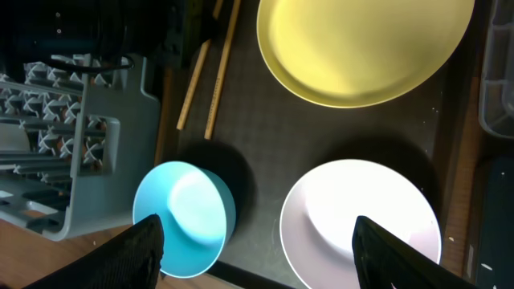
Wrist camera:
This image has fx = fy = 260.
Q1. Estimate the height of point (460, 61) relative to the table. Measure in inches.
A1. 0.0

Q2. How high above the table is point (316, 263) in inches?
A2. 0.9

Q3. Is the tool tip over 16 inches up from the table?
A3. no

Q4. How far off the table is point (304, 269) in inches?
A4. 1.4

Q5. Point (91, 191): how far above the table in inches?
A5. 3.1

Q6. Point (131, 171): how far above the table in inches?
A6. 1.2

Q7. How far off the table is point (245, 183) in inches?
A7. 0.0

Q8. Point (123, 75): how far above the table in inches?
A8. 2.2

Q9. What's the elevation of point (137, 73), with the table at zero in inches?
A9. 1.6

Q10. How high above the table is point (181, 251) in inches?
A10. 0.8

